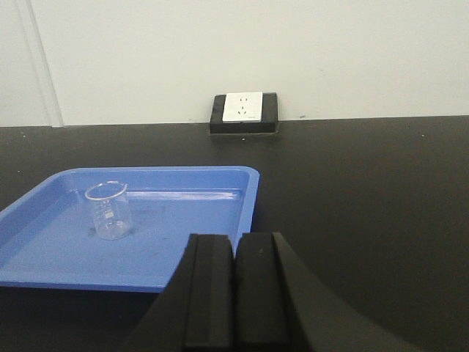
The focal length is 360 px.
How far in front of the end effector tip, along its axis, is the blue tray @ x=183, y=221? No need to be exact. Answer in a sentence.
Along where the gripper points, the separation between its tips and the blue tray @ x=183, y=221 is 0.31 metres.
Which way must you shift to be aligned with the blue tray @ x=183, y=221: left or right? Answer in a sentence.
To grasp the blue tray @ x=183, y=221, the jaws have to slide left.
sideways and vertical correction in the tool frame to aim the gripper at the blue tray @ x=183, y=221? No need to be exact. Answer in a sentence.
The gripper should go 0.06 metres to the left and 0.17 metres down.
